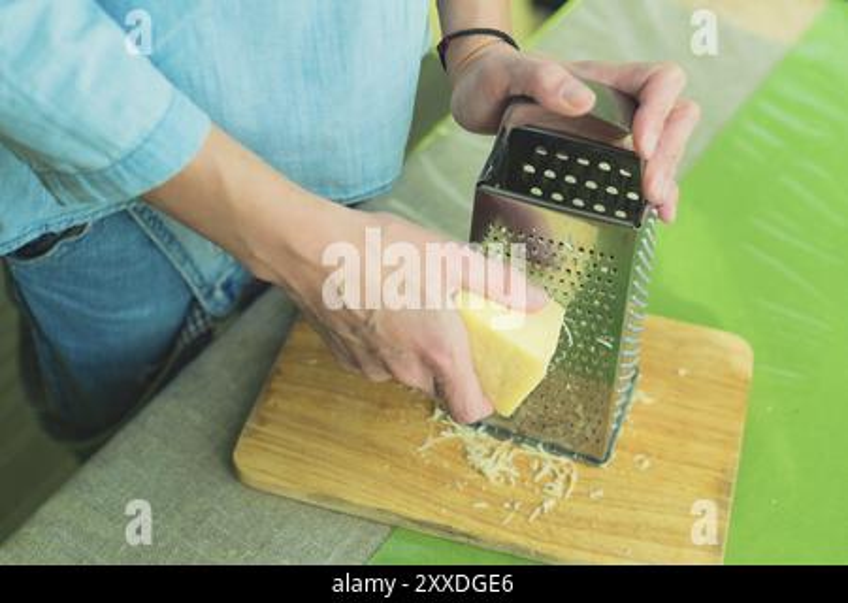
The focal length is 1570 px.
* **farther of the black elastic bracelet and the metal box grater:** The black elastic bracelet
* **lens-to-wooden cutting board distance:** 0.952 m
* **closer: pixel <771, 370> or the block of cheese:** The block of cheese
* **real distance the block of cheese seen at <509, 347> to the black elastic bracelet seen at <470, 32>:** 0.258 m
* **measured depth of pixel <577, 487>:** 0.960 m
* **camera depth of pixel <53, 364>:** 1.120 m
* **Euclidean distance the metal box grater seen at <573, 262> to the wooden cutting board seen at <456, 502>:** 0.171 m
